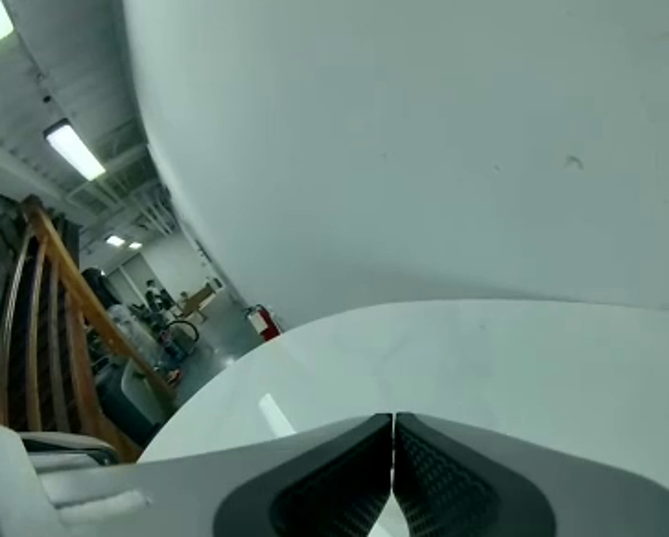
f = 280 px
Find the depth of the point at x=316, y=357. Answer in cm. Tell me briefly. Roughly 37.3 centimetres.
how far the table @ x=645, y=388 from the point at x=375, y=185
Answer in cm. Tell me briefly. About 32.0 centimetres.
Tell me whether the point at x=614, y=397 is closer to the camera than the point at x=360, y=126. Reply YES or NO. YES
